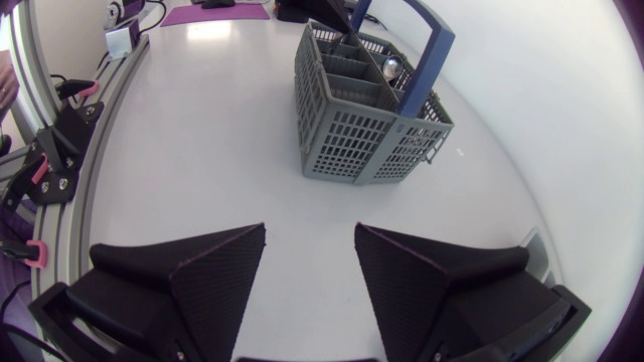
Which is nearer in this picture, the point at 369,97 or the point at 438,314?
the point at 438,314

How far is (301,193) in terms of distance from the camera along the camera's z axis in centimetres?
25.9

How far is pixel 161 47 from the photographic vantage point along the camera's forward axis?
395 millimetres

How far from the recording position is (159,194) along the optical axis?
0.21 m

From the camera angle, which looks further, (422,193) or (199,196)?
(422,193)

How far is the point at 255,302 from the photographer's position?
0.584 ft

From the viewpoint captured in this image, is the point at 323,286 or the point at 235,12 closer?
the point at 323,286

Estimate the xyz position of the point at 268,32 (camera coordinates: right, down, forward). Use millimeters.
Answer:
(-118, -363, 521)

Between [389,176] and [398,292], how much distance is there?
229 mm

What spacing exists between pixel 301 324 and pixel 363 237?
5.23 inches

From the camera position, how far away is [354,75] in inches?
10.84

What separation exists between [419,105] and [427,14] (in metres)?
0.08

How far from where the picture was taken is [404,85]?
0.30 m

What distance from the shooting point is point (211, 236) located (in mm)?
80

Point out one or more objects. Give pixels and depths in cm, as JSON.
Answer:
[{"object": "basket", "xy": [366, 111], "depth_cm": 18.8}]

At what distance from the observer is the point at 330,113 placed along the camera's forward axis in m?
0.19

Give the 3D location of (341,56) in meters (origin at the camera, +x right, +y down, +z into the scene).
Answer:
(0.042, -0.162, 0.300)

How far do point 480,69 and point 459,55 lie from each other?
9.6cm
